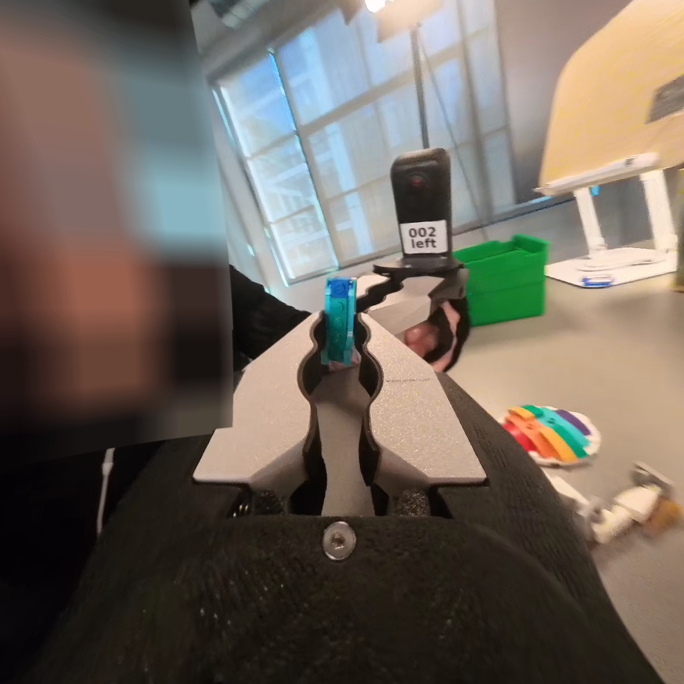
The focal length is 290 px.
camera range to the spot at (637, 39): 40.8 cm.
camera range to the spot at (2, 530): 21.6 cm.
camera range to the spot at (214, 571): 4.7 cm.
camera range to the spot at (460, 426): 7.6 cm.
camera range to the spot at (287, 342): 11.1 cm.
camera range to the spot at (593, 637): 4.2 cm.
